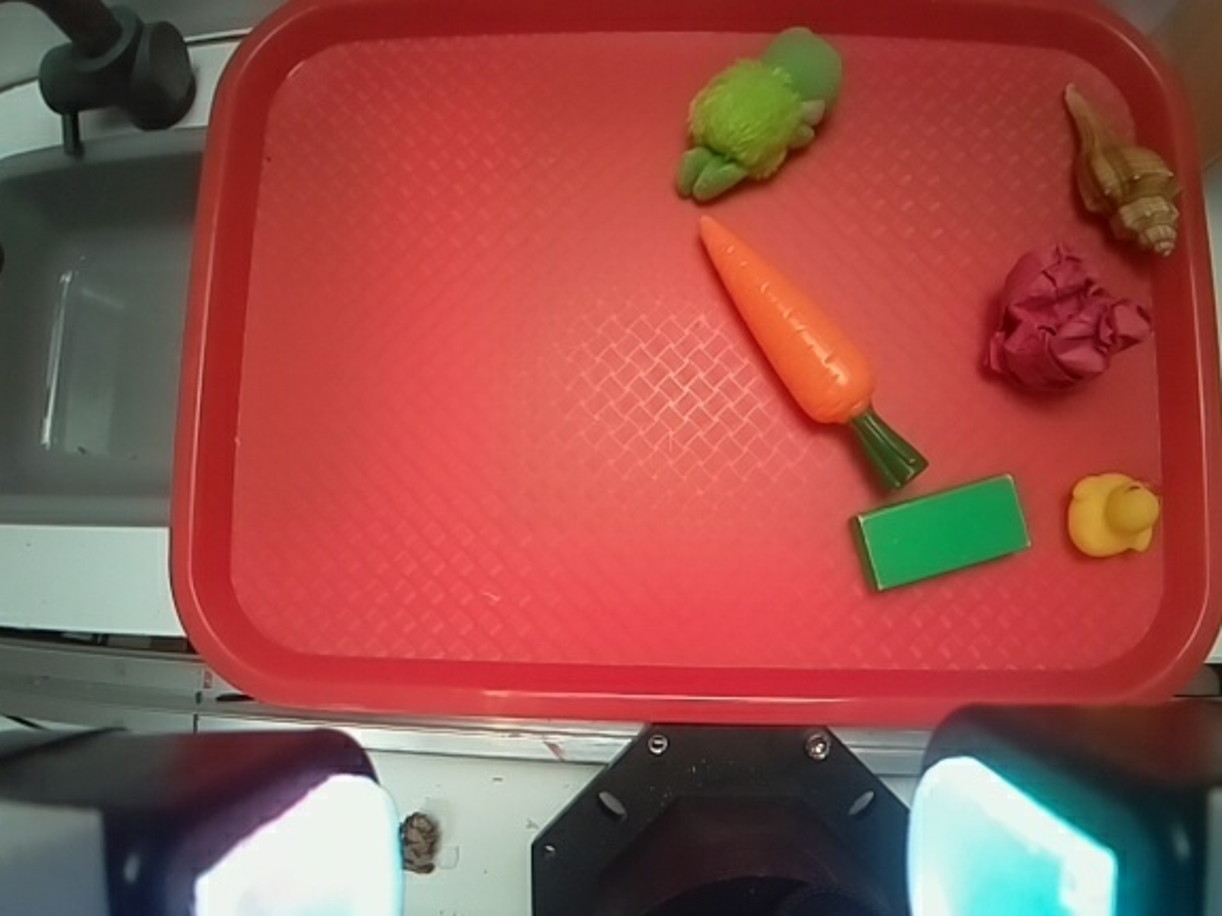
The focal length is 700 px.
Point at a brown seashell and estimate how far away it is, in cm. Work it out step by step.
Position in the image: (1123, 175)
Edge pixels: (1087, 208), (1138, 145)
Size in the image = √((1138 - 1087)² + (208 - 145)²) = 81 px
True size ≈ 2.9 cm
Depth = focal length × true size / size in the image = 700 × 2.9 / 81 = 25.1 cm
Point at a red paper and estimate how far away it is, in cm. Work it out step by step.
Position in the image: (1063, 319)
Edge pixels: (1012, 386), (1097, 280)
Size in the image = √((1097 - 1012)² + (386 - 280)²) = 136 px
True size ≈ 4.7 cm
Depth = focal length × true size / size in the image = 700 × 4.7 / 136 = 24.2 cm
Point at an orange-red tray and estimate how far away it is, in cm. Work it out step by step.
Position in the image: (477, 428)
Edge pixels: (183, 363), (1216, 363)
Size in the image = 1216 - 183 = 1033 px
True size ≈ 41.1 cm
Depth = focal length × true size / size in the image = 700 × 41.1 / 1033 = 27.9 cm
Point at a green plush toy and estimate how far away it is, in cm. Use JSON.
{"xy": [757, 111], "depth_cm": 25.8}
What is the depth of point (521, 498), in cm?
27.8
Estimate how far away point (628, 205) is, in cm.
28.5
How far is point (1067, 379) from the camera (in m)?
0.251
